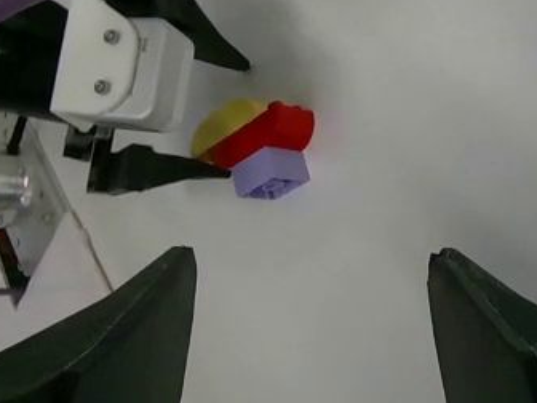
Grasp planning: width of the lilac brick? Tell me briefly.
roughly 1.6 inches

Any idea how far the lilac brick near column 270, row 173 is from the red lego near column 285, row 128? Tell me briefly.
Approximately 1.0 inches.

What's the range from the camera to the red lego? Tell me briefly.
About 14.0 inches.

